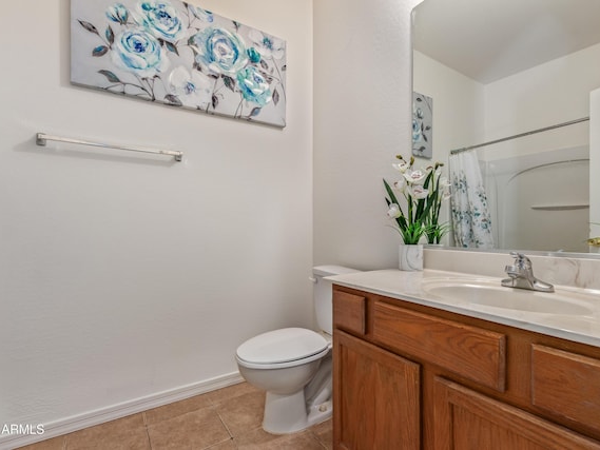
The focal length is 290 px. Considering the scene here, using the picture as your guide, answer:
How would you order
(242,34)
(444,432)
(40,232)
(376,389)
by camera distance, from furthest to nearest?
(242,34), (40,232), (376,389), (444,432)

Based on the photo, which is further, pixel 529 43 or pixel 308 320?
pixel 308 320

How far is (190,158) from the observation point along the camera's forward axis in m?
1.72

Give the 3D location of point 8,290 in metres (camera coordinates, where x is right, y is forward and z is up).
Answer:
(-1.29, 1.33, -0.29)

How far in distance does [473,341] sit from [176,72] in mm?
1841

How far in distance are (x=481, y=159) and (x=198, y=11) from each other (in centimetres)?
171

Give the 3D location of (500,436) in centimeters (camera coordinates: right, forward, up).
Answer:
(46, 66, -49)

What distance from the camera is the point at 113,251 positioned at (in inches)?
60.5

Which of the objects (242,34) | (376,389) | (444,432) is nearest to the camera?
(444,432)

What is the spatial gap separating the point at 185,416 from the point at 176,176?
1281mm

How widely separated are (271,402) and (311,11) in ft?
8.33

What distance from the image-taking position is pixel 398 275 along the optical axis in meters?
1.26

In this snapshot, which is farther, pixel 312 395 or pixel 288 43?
pixel 288 43

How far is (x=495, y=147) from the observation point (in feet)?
3.89

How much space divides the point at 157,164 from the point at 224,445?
1.42 meters

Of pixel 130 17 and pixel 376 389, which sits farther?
pixel 130 17

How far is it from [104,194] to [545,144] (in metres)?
1.94

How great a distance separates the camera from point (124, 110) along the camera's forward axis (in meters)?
1.56

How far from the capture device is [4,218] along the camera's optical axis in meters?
1.32

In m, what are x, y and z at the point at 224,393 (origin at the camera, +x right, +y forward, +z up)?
(-0.45, 1.75, -1.00)

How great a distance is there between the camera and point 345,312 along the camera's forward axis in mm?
1121

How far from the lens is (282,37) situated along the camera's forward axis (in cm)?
201

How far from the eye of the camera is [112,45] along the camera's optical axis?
1492 millimetres
